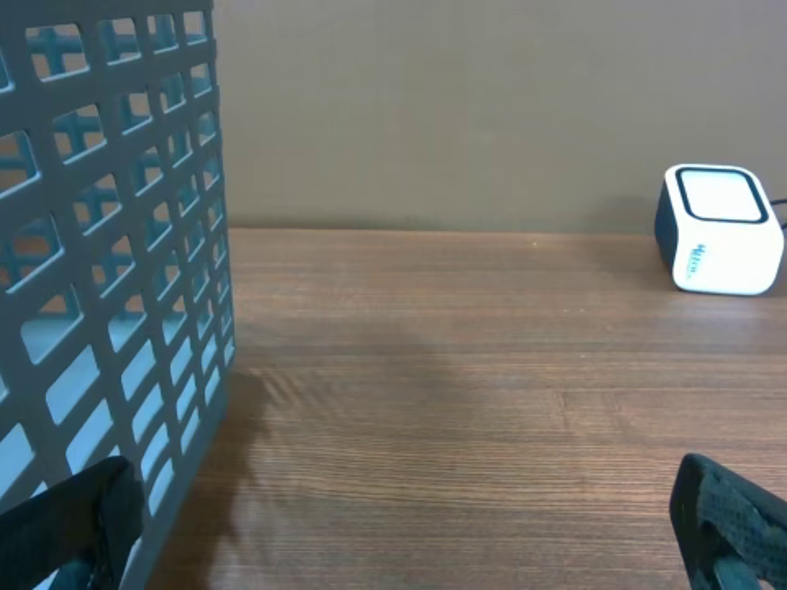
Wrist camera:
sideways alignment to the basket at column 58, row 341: 10 cm to the left.
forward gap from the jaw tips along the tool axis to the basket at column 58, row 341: 6 cm.
